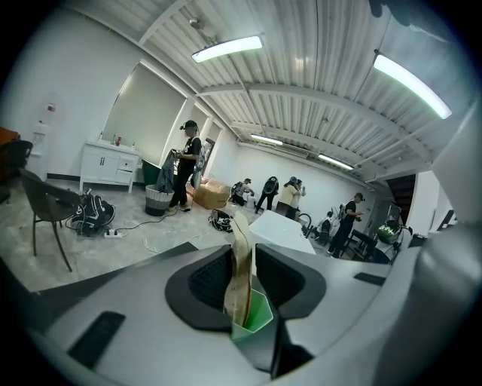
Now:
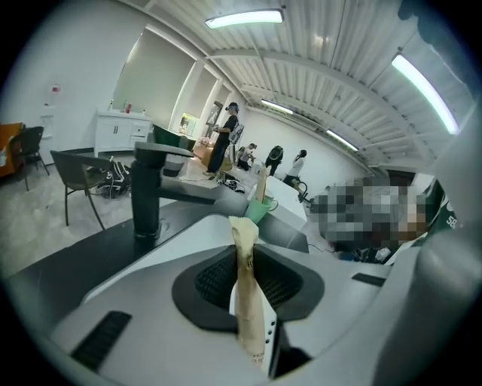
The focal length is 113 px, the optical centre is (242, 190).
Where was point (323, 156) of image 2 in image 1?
[318, 182]
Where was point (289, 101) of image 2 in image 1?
[278, 132]
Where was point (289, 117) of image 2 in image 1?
[279, 148]
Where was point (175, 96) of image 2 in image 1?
[166, 132]
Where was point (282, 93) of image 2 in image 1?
[270, 126]
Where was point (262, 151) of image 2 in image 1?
[257, 185]
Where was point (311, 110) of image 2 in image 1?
[300, 138]
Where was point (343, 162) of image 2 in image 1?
[340, 184]
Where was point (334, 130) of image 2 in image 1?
[326, 153]
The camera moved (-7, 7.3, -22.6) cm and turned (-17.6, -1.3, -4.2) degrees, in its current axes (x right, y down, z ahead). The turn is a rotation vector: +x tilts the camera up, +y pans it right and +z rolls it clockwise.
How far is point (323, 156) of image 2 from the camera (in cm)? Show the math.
Same point in image 1: (318, 182)
Lens distortion: too large to triangulate
Depth ≈ 386.9 cm
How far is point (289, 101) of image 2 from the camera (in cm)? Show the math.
Same point in image 1: (278, 132)
Lens distortion: too large to triangulate
Depth ≈ 281.6 cm
